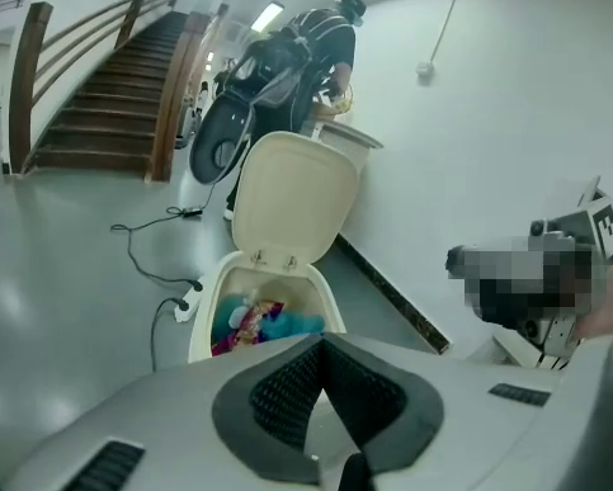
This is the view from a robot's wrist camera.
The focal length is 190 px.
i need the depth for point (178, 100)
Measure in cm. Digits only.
107.3
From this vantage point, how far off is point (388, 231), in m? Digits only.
1.138
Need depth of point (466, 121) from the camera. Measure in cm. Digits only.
68.0
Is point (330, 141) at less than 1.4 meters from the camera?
yes
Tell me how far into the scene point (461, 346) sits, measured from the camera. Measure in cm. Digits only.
75.5
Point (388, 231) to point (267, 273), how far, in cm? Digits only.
97.3
